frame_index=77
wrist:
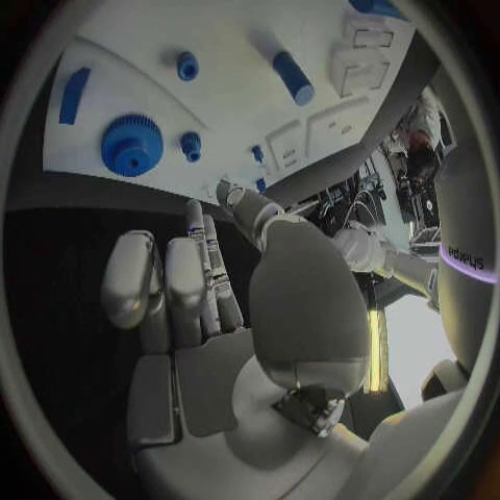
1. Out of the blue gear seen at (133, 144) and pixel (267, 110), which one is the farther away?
pixel (267, 110)
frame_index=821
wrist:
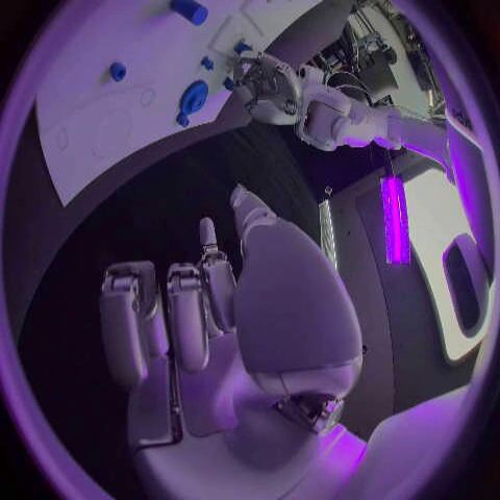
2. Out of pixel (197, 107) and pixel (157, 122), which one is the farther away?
pixel (197, 107)
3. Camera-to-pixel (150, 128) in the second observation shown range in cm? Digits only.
16.9
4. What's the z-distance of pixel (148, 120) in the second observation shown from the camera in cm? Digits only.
15.0
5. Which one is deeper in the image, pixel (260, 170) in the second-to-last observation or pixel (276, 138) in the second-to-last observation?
pixel (260, 170) in the second-to-last observation
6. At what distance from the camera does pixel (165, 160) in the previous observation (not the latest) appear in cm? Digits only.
14.0
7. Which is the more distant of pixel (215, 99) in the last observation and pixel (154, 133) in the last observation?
pixel (215, 99) in the last observation
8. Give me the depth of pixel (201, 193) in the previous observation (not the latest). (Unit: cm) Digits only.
24.6
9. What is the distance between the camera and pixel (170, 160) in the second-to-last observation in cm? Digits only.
14.2
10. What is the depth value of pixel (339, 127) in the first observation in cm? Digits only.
17.3
